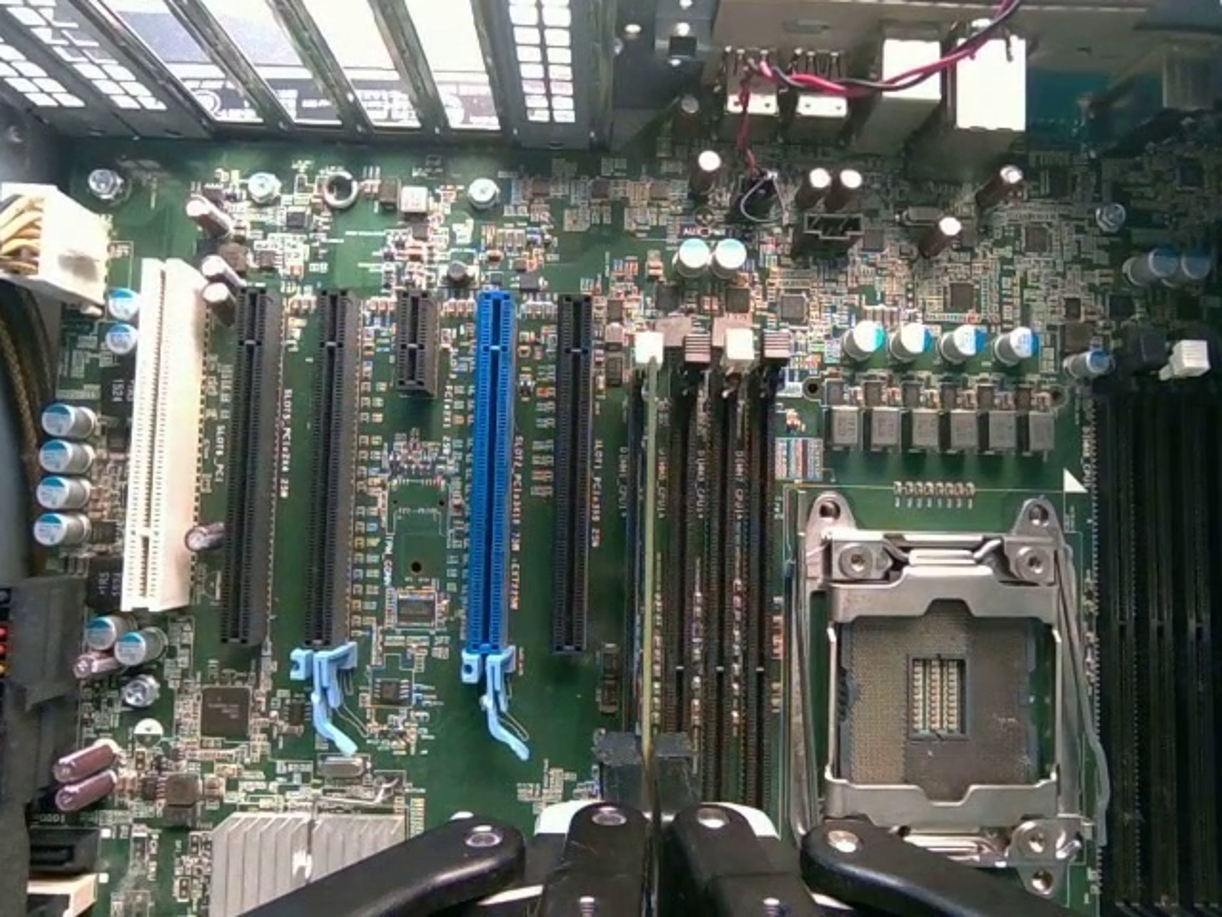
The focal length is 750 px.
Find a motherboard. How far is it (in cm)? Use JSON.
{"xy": [503, 469], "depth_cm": 18.9}
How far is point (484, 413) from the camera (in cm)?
18.9
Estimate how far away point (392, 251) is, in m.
0.200
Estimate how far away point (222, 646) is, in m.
0.193
